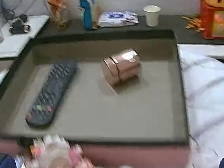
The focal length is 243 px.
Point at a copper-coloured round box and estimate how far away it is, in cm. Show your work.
Pixel: (122, 66)
Opposite edges: (117, 54), (127, 81)
Size in the image = √((127 − 117)² + (81 − 54)²) = 29 px
Real size ≈ 4.6 cm
Distance = focal length × real size / size in the image = 243 × 4.6 / 29 = 38.5 cm
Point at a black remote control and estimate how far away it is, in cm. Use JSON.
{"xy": [53, 93], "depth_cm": 38.4}
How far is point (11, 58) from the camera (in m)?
1.071
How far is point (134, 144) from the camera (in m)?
0.256
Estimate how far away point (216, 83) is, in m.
0.375
